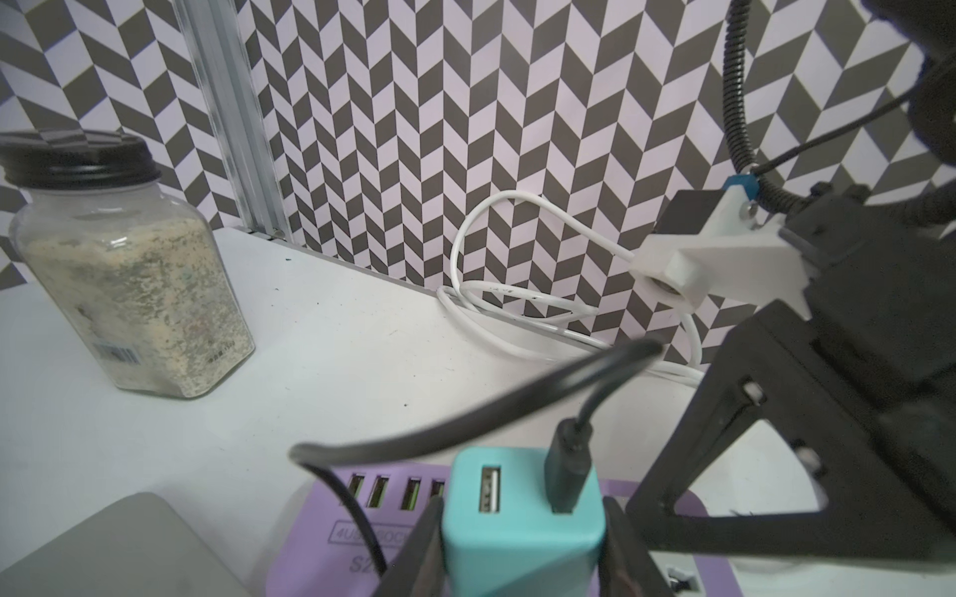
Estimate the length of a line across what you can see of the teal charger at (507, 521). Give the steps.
Real span ≈ 3.9 cm
Edges: (441, 521), (605, 521)
Span in pixels = 605 - 441 = 164 px
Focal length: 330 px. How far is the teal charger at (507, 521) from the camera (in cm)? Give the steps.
Depth = focal length * real span / span in pixels = 330 * 3.9 / 164 = 7.8 cm
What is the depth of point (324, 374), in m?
0.217
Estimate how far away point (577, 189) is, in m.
0.296
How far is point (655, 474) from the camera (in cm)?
12.3
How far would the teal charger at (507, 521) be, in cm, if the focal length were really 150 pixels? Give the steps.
Depth = focal length * real span / span in pixels = 150 * 3.9 / 164 = 3.6 cm
